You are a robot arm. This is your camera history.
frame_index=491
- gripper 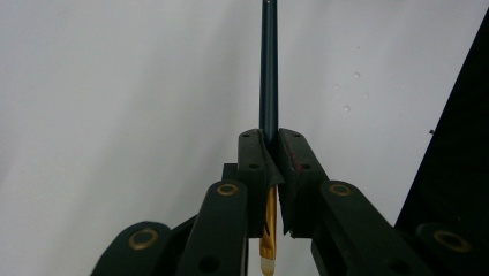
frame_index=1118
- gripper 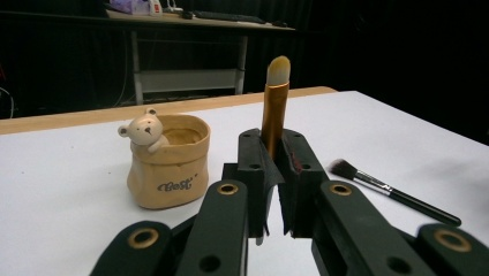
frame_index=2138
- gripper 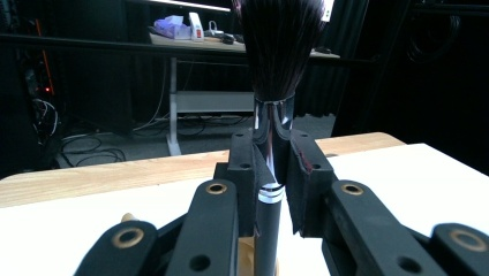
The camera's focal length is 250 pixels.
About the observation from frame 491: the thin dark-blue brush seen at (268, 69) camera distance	4 in
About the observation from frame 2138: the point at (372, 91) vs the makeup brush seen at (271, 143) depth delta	52 in
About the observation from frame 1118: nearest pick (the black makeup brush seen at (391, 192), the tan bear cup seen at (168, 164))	the tan bear cup
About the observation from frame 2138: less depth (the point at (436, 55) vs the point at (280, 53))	the point at (280, 53)
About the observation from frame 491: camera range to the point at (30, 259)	6 in
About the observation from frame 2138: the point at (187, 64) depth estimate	63 in
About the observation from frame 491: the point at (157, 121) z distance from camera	6 in
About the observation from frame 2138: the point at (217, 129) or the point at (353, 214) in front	the point at (353, 214)
